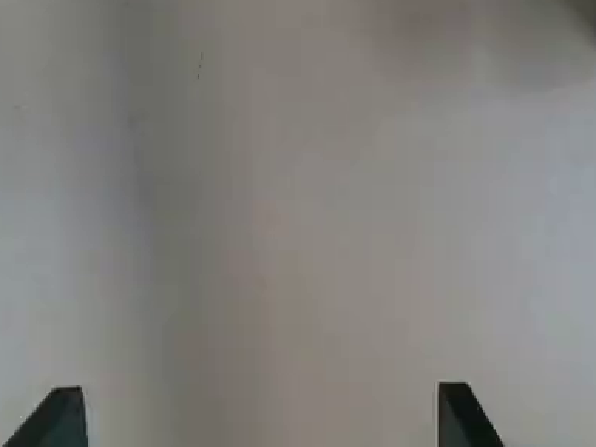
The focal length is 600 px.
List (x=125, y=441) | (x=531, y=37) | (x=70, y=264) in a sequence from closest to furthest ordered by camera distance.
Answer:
1. (x=531, y=37)
2. (x=70, y=264)
3. (x=125, y=441)

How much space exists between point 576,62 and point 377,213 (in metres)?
0.251

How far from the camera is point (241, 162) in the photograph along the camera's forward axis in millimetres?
618

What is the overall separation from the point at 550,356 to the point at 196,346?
382 mm

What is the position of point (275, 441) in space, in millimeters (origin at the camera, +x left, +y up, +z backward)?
(25, -242, -683)

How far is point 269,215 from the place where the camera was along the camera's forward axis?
24.74 inches

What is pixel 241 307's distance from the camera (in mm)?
651

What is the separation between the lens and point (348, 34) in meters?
0.586

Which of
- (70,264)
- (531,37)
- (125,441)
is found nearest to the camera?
(531,37)

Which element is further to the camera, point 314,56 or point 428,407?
point 428,407

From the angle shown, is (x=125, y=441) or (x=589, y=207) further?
(x=125, y=441)

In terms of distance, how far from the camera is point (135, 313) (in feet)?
2.155

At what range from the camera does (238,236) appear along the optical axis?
63.4cm

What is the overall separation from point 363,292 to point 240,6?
322mm

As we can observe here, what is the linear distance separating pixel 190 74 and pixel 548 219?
0.399 m

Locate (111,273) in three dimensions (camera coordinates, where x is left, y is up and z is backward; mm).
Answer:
(200, -53, -648)

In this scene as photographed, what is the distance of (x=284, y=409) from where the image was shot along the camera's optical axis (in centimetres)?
67.5

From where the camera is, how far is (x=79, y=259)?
64.6 centimetres

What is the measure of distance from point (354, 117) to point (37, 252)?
1.203 ft

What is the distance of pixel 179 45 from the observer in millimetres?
594

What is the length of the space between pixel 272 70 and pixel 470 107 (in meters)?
0.204

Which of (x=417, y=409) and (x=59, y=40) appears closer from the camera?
(x=59, y=40)

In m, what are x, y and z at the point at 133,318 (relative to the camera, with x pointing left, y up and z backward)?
(0.178, -0.102, -0.658)
